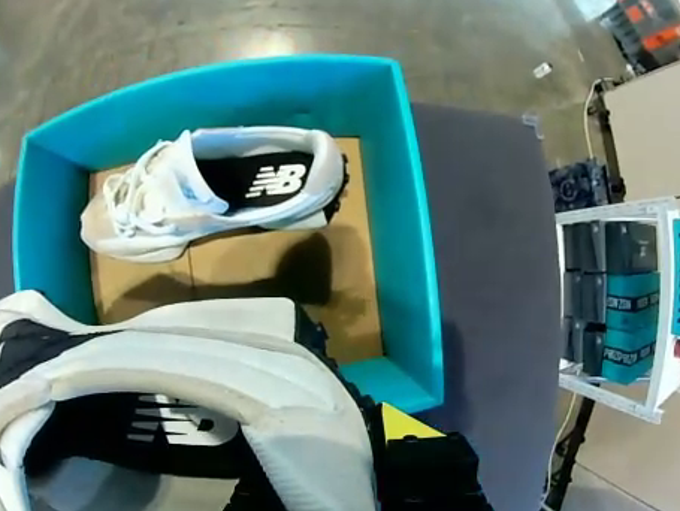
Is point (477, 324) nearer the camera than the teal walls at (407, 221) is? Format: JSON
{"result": false}
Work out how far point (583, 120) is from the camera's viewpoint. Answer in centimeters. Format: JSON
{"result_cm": 145.9}
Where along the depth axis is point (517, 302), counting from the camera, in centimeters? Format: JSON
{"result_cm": 40.2}
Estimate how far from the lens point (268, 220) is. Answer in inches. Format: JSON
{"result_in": 10.3}
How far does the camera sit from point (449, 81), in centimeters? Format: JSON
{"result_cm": 126.8}
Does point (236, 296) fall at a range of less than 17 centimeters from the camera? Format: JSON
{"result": false}
